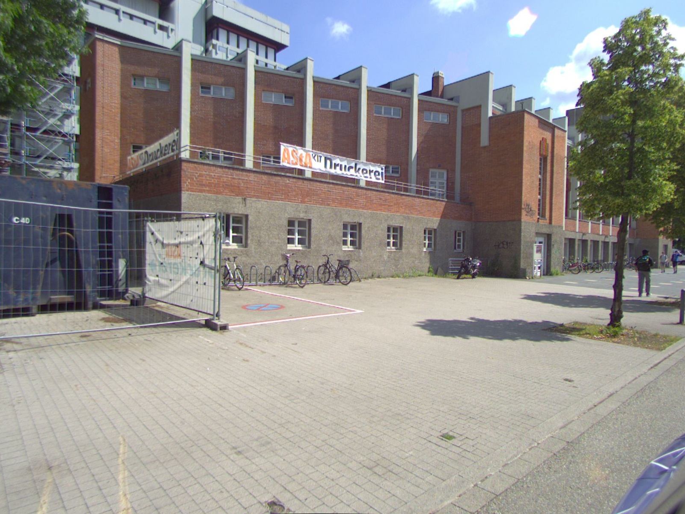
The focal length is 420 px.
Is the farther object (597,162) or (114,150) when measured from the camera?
(114,150)

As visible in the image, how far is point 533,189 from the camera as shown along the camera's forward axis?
24468mm

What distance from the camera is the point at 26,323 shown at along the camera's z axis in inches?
290

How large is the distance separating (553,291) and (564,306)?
4363 mm

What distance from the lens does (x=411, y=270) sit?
854 inches

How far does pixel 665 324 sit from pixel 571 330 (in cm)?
275

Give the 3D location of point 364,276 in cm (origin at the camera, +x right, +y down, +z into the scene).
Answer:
(97, 86, 1935)

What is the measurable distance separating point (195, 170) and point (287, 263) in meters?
4.48

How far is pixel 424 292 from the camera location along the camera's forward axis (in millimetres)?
14328

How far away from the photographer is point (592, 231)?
37.3 m

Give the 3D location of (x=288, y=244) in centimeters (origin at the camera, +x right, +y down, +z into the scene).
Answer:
(-214, -49, 1675)

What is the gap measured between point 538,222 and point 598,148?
56.5ft

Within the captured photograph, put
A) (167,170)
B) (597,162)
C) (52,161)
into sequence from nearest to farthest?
1. (597,162)
2. (167,170)
3. (52,161)

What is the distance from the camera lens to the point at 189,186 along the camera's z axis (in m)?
13.6

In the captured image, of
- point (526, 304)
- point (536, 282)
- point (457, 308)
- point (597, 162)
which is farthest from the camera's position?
point (536, 282)

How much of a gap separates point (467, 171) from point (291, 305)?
19.1 metres

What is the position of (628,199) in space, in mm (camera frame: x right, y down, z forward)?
(5335, -1028, 8198)

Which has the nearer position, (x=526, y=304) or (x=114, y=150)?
(x=526, y=304)

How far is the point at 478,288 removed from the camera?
16.6m

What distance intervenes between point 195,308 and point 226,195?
7142 mm

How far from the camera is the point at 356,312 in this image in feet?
31.9

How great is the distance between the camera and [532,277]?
23558 mm

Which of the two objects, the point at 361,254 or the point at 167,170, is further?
the point at 361,254
